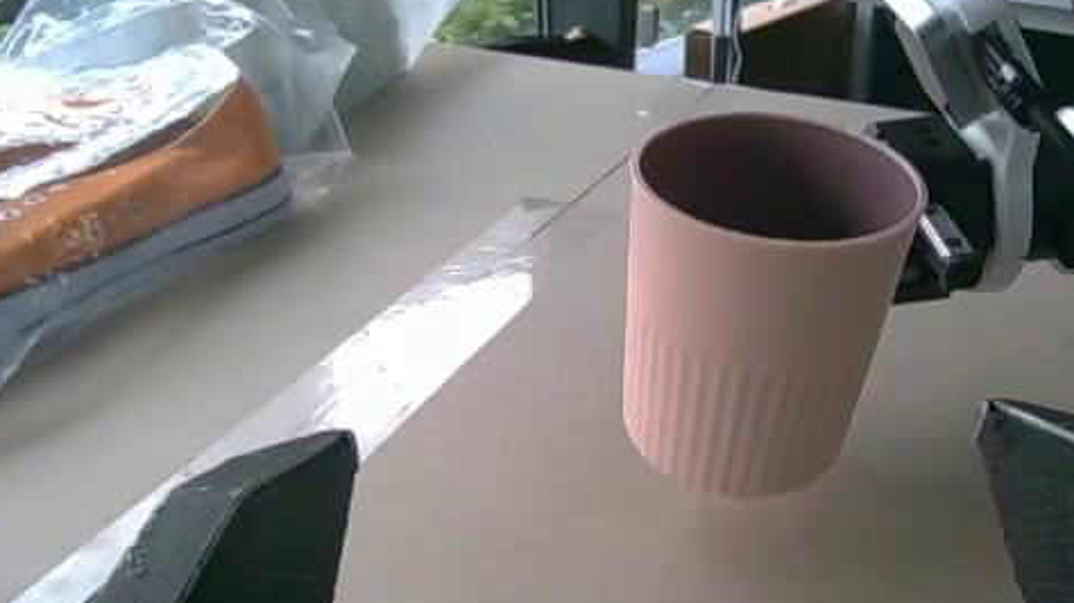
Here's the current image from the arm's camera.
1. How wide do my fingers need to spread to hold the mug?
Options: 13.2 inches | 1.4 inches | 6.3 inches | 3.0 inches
3.0 inches
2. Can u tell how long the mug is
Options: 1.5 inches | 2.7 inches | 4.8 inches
4.8 inches
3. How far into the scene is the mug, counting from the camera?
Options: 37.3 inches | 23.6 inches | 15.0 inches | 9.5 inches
9.5 inches
